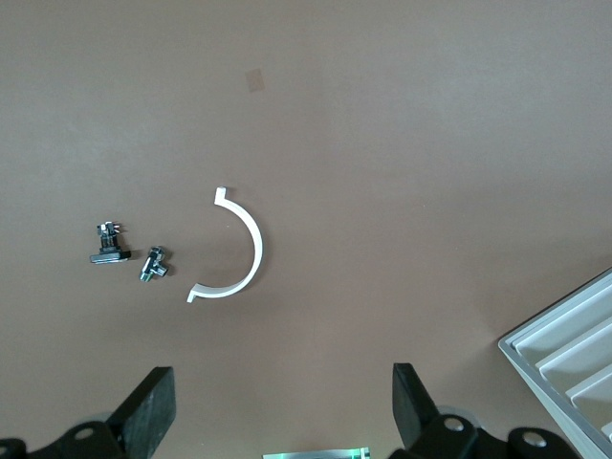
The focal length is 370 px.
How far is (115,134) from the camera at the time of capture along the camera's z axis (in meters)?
0.571

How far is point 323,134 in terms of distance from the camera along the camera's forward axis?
554 mm

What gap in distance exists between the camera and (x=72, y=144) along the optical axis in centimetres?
57.8

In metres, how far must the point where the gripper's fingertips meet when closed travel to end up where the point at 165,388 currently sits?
0.050

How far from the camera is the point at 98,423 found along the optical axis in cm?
10.9

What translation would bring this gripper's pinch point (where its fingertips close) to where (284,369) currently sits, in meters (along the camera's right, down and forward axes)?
(-0.032, 0.171, 0.471)

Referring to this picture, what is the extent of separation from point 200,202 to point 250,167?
0.097 m

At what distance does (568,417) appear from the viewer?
0.431 meters

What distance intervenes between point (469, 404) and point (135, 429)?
2.133ft

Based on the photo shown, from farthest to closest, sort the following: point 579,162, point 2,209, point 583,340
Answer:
point 2,209 > point 579,162 > point 583,340

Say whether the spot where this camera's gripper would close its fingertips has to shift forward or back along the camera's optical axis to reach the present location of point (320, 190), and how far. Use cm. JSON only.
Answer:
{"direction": "forward", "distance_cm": 40.7}

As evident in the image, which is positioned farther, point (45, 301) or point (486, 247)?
point (45, 301)

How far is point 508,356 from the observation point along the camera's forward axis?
22.57 inches

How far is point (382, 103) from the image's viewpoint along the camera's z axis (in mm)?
541

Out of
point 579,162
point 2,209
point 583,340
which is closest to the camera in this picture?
point 583,340

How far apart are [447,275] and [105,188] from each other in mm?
562

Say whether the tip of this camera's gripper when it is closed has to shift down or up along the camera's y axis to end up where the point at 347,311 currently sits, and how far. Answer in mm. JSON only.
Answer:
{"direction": "down", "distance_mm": 65}

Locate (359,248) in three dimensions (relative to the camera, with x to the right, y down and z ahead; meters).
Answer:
(0.079, 0.023, 0.586)

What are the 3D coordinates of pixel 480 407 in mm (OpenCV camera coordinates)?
(293, 298, 629)

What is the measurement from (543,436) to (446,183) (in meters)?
0.503

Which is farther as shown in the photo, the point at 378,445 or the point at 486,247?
the point at 378,445

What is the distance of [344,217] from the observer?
578 mm

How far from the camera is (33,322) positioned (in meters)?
0.642

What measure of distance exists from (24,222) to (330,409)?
605 mm

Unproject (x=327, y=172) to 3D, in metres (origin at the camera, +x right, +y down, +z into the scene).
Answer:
(0.028, -0.093, 0.566)

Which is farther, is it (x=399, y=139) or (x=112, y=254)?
(x=112, y=254)

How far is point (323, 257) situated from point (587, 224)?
404 millimetres
